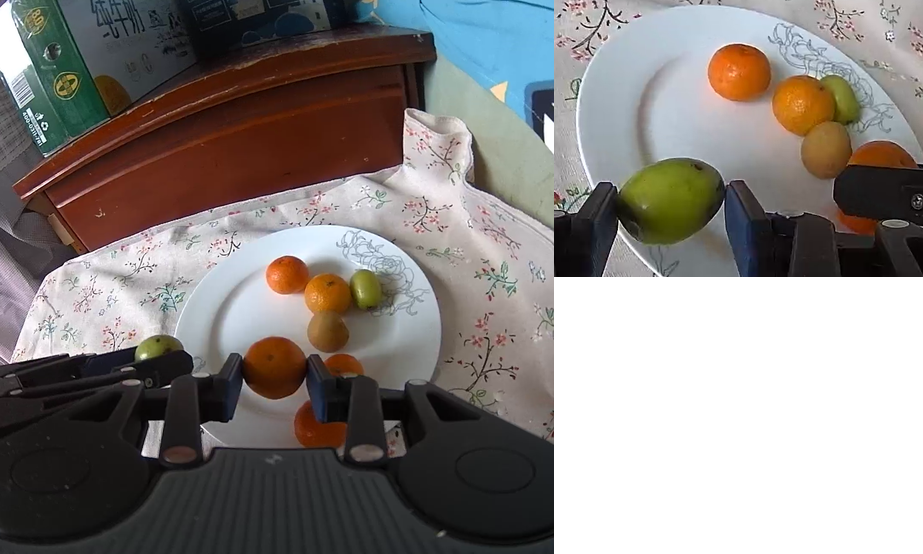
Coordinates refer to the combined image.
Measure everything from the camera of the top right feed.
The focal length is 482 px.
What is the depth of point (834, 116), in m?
0.25
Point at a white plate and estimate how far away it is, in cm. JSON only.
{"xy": [674, 97], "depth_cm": 25.3}
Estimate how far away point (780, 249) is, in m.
0.11
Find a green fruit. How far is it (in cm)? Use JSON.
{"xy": [672, 200], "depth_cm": 13.6}
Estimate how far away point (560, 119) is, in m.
0.23
